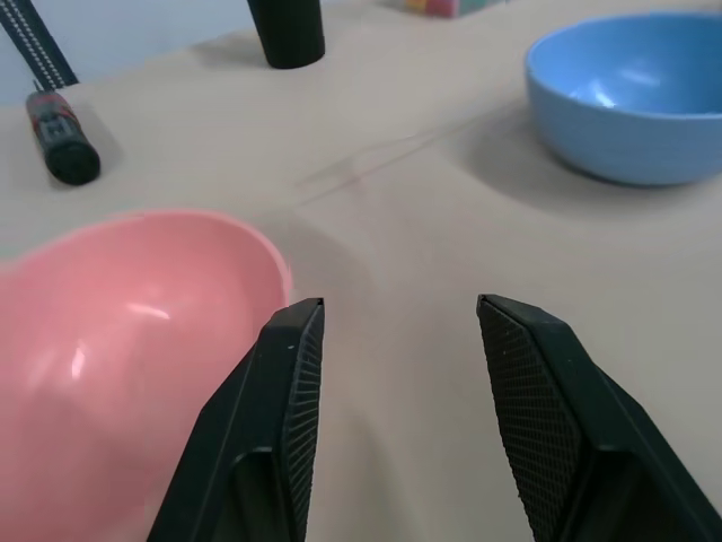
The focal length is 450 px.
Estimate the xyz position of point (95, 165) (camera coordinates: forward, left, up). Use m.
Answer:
(0.364, 0.220, 0.091)

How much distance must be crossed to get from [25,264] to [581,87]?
0.36 meters

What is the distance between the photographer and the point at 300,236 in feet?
0.88

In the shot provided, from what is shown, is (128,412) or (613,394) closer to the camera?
(613,394)

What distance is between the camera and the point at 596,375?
6.6 centimetres

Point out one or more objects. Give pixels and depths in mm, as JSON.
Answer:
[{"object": "blue bowl", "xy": [632, 96], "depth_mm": 302}, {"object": "pink bowl", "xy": [124, 361], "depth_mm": 210}]

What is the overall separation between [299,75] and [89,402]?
1.252ft

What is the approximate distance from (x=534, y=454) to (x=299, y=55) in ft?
1.62

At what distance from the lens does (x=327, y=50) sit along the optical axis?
0.51m

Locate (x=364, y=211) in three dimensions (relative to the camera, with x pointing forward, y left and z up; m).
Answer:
(0.277, -0.002, 0.039)

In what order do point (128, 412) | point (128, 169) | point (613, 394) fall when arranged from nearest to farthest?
1. point (613, 394)
2. point (128, 412)
3. point (128, 169)

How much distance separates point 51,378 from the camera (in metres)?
0.20

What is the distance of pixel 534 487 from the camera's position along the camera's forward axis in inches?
2.81

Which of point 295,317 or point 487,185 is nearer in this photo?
point 295,317

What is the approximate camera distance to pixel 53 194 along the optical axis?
35.7 cm

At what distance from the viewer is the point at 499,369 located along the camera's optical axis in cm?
8.8

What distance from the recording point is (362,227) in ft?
0.87

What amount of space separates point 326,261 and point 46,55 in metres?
0.73
